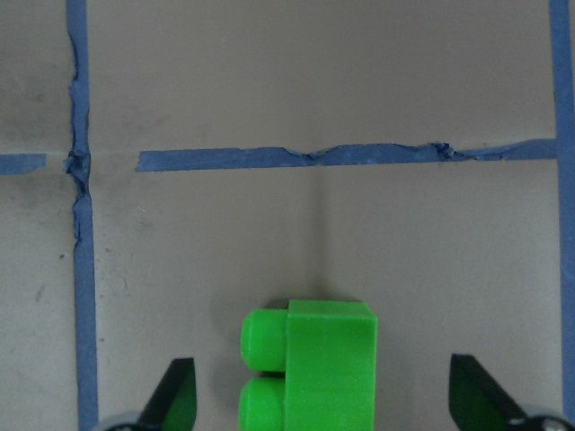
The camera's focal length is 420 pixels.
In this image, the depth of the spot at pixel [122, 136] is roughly 8.1 inches.
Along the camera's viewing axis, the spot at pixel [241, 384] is 8.2 inches out.
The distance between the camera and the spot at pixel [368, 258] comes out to 8.1 inches.
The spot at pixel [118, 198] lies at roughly 8.1 inches from the camera.
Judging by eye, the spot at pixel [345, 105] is 8.1 inches from the camera.
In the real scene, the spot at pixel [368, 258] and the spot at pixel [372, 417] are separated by 2.8 inches, point to point.
